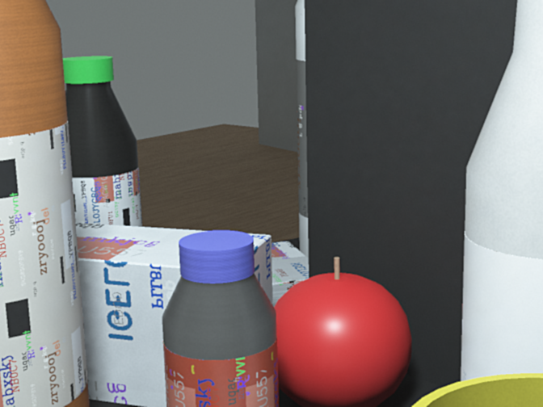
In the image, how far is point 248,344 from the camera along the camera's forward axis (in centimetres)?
35.0

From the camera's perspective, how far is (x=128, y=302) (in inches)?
17.07

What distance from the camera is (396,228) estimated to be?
0.464 metres

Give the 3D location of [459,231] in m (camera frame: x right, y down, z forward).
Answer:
(0.090, 0.013, 0.437)

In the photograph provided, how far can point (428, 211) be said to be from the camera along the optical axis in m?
0.448

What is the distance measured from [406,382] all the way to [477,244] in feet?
0.597

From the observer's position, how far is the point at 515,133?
28.8 cm

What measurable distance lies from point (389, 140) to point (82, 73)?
18.0 cm

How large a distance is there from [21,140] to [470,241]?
0.163m

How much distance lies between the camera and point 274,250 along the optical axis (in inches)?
23.97

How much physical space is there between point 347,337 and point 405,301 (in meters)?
0.076

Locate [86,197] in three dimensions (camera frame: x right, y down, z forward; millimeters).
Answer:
(-105, -3, 516)

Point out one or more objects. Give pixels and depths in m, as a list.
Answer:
- bottle (220, 327): 0.347 m

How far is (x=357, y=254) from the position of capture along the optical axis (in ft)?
1.597

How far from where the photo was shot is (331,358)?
40.2 centimetres

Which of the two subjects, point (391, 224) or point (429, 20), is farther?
point (391, 224)
